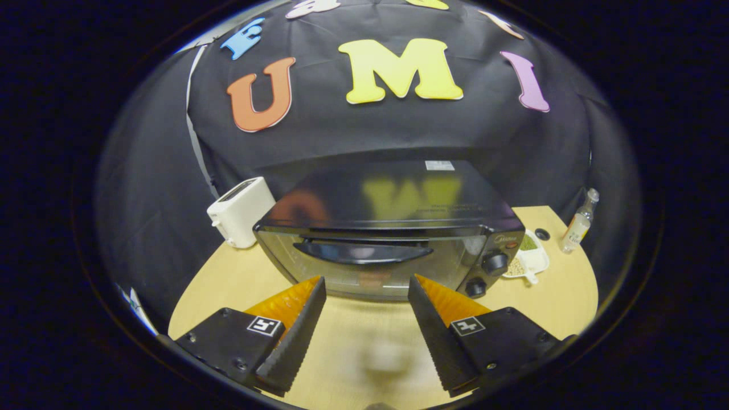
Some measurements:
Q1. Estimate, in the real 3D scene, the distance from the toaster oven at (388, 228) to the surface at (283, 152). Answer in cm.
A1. about 56.7 centimeters

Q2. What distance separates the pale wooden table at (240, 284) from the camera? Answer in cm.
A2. about 32.3 centimeters

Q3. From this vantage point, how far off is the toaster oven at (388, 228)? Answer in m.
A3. about 0.173 meters

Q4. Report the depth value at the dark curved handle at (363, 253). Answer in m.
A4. about 0.172 meters

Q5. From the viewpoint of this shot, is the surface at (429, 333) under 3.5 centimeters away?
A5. no

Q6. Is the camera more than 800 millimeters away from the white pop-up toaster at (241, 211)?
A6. no

